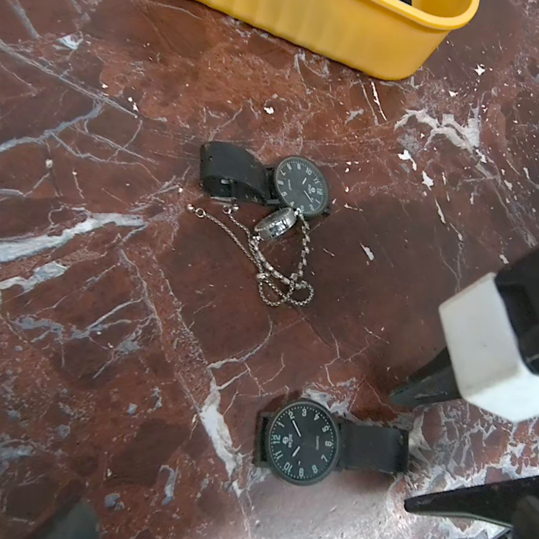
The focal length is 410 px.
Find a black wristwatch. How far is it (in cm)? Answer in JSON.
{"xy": [307, 446], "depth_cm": 21.6}
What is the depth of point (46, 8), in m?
0.248
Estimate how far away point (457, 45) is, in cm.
37.7
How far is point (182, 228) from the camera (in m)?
0.237
